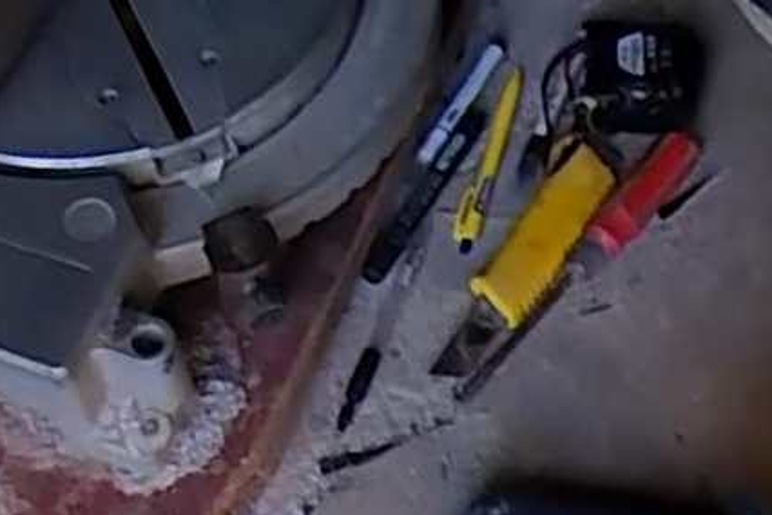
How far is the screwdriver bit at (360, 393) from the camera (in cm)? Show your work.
Edge pixels: (376, 346), (339, 432)
Physical span across the line of sight ≈ 4.8 cm
Span in the image = √((376 - 339)² + (432 - 346)²) = 94 px
Focal length ≈ 1190 px
Depth = focal length · physical span / span in the image = 1190 · 4.8 / 94 = 60.8 cm
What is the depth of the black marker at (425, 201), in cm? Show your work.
Edge pixels: (480, 108), (365, 281)
Physical span across the line of sight ≈ 11.8 cm
Span in the image = √((480 - 365)² + (281 - 108)²) = 208 px
Depth = focal length · physical span / span in the image = 1190 · 11.8 / 208 = 67.5 cm
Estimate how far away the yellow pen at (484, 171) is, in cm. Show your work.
Edge pixels: (521, 66), (458, 251)
Physical span across the line of sight ≈ 11.3 cm
Span in the image = √((521 - 458)² + (251 - 66)²) = 195 px
Depth = focal length · physical span / span in the image = 1190 · 11.3 / 195 = 69.0 cm
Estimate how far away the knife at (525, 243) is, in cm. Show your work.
Edge pixels: (598, 146), (450, 377)
Physical span across the line of sight ≈ 14.9 cm
Span in the image = √((598 - 450)² + (377 - 146)²) = 274 px
Depth = focal length · physical span / span in the image = 1190 · 14.9 / 274 = 64.7 cm
